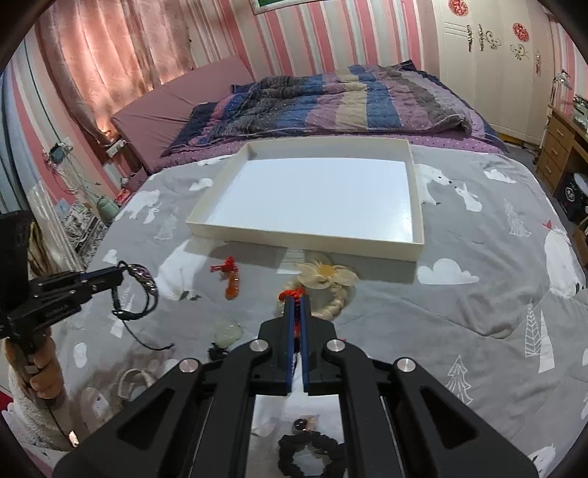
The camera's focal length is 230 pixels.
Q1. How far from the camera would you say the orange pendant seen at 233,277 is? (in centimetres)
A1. 27.6 cm

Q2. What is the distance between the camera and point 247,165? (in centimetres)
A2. 45.1 cm

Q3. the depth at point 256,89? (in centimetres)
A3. 160.0 cm

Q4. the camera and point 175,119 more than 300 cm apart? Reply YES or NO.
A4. NO

